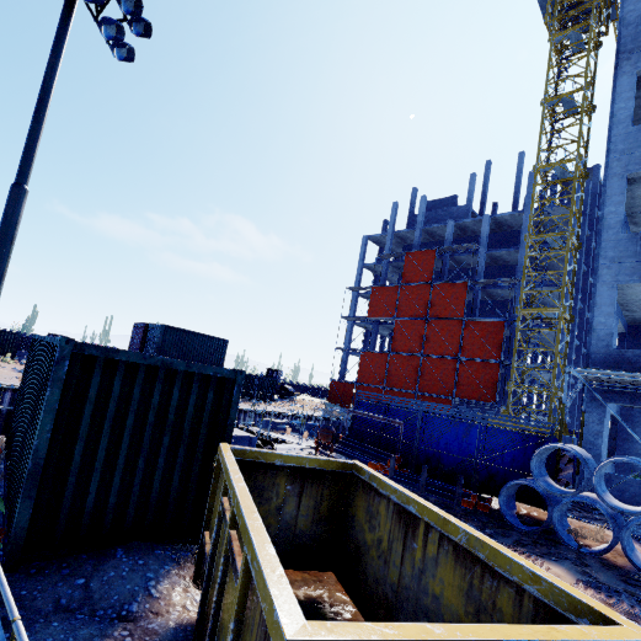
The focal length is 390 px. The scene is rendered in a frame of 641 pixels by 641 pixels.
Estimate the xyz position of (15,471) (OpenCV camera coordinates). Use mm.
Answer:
(-4355, 2171, 5355)

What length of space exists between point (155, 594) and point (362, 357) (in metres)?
43.6

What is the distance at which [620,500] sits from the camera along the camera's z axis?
40.1ft

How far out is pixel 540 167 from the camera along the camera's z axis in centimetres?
2781

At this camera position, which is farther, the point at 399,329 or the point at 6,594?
the point at 399,329

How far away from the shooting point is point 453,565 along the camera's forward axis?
3.06 metres

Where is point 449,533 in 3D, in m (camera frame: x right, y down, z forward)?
(1.05, 1.75, 3.18)

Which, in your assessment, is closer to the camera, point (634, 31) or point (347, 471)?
point (347, 471)

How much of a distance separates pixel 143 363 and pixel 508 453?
10756mm

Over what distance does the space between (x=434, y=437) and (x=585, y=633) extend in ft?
39.2

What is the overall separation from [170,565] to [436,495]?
27.8 feet

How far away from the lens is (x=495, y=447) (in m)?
11.9

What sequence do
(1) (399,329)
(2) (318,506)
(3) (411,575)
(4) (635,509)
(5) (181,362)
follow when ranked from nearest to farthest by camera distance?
(3) (411,575) < (2) (318,506) < (5) (181,362) < (4) (635,509) < (1) (399,329)

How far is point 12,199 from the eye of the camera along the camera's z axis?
8520 millimetres

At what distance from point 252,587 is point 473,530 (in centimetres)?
181

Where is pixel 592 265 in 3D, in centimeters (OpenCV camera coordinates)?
(3096, -613, 4649)

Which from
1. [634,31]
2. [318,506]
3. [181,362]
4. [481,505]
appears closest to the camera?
[318,506]

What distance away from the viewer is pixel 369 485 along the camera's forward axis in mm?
4589

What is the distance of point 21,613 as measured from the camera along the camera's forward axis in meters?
3.53

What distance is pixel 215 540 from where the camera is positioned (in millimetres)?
3623

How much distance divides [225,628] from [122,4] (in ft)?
43.9

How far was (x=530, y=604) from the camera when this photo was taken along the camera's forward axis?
7.83 ft

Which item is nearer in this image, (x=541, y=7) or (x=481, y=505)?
(x=481, y=505)
